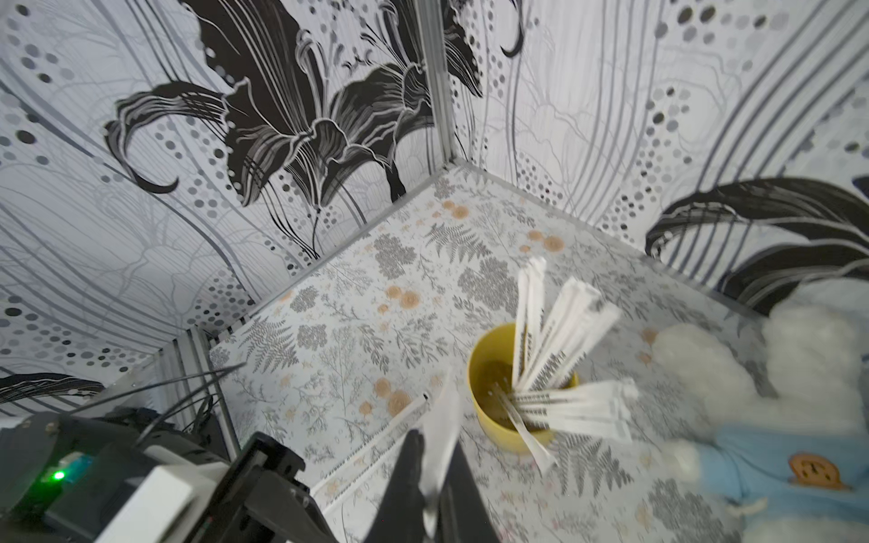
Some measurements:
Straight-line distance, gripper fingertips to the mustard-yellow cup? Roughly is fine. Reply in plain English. 32 cm in a straight line.
